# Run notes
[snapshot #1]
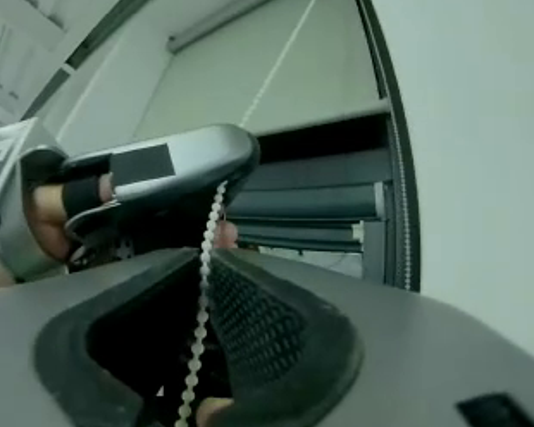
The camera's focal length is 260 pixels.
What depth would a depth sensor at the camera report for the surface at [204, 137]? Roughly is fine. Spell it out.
twelve centimetres
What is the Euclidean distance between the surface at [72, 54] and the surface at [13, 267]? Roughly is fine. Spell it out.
one hundred ninety-one centimetres
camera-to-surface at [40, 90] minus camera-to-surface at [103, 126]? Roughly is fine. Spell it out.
eighty-seven centimetres
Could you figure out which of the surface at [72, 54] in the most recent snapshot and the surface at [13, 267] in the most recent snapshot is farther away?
the surface at [72, 54] in the most recent snapshot
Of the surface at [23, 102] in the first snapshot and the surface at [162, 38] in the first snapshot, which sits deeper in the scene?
the surface at [23, 102] in the first snapshot
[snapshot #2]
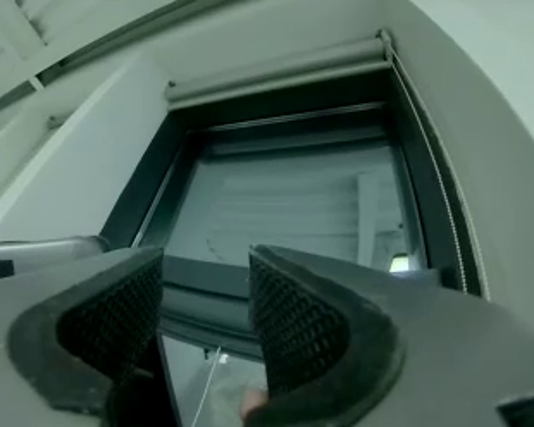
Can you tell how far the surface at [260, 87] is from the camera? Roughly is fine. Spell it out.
seventy-three centimetres
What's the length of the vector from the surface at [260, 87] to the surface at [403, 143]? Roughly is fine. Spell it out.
forty-three centimetres
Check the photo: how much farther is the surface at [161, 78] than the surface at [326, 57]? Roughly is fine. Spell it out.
thirteen centimetres
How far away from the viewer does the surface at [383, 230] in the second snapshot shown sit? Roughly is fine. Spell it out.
seventy-six centimetres
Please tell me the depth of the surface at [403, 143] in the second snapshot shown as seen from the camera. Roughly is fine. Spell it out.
sixty-three centimetres
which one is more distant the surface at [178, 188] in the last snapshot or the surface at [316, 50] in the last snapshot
the surface at [178, 188] in the last snapshot
